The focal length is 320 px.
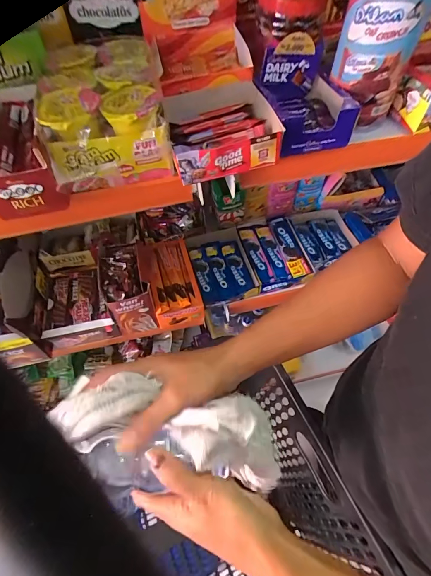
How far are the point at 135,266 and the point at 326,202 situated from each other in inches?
21.67

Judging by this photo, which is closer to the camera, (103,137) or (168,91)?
(103,137)

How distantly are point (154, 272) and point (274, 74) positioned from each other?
0.45 metres

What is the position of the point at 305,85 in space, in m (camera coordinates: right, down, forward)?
(0.141, -0.314, 0.503)

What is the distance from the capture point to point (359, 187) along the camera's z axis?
906 mm

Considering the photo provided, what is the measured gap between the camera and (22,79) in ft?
1.47

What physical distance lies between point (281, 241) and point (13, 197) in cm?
61.8

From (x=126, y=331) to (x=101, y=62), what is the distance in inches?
19.52

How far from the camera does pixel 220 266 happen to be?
0.83m

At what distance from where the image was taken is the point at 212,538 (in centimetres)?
24.5

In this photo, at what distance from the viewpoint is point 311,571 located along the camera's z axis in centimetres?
23.2

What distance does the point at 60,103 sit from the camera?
0.37 meters

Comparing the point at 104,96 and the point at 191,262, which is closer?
the point at 104,96

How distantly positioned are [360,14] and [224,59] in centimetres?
21.2

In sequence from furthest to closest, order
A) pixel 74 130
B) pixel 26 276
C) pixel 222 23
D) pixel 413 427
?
pixel 26 276 > pixel 222 23 > pixel 74 130 > pixel 413 427

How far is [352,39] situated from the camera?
0.42 m

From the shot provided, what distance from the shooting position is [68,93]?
0.38 metres

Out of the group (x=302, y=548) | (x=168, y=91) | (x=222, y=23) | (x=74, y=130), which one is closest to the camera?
(x=302, y=548)

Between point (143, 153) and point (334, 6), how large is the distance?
40.2 cm

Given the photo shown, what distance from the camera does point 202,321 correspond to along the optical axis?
775 millimetres

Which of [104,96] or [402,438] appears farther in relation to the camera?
[104,96]

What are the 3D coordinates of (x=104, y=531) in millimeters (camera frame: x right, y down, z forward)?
(-244, 533, 707)

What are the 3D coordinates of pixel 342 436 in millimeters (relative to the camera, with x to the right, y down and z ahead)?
(147, 171, 372)
